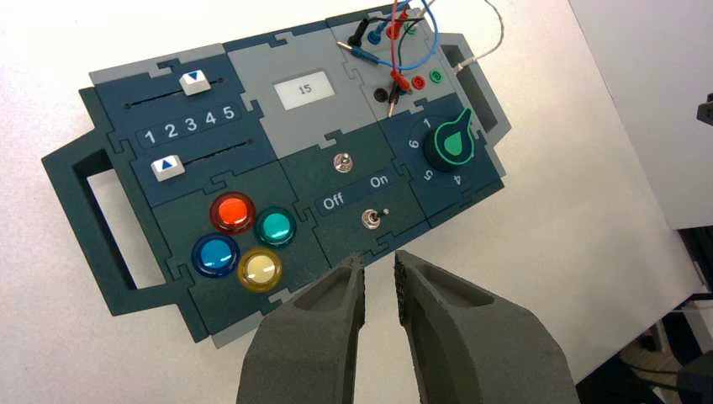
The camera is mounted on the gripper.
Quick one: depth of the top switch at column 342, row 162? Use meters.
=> 0.314
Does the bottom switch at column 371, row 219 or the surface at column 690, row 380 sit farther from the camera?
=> surface at column 690, row 380
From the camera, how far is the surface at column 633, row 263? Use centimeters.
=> 53.1
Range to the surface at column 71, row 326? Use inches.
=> 11.8
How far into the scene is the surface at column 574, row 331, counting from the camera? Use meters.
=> 0.467
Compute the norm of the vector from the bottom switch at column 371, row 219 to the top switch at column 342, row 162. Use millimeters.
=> 54
